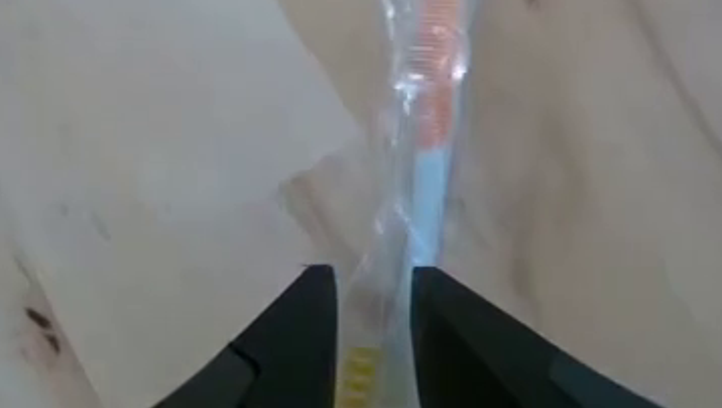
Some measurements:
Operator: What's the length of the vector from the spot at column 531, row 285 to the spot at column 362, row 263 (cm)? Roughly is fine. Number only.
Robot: 3
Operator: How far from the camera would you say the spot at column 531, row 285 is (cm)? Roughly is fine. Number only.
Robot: 12
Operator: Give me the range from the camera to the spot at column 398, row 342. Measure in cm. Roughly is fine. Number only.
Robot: 12
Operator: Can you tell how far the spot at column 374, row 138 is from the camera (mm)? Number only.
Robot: 131
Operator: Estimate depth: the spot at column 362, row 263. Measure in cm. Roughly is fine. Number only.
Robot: 12
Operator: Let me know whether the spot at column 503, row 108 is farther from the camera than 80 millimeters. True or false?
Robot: True.
